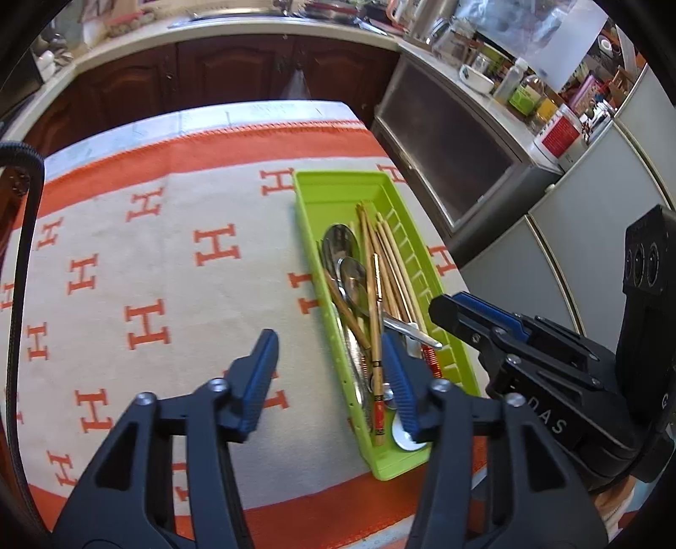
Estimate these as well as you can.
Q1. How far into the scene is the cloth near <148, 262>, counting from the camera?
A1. 22.1 cm

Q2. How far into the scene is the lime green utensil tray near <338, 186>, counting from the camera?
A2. 29.4 cm

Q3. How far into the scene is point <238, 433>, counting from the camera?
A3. 6.3 cm

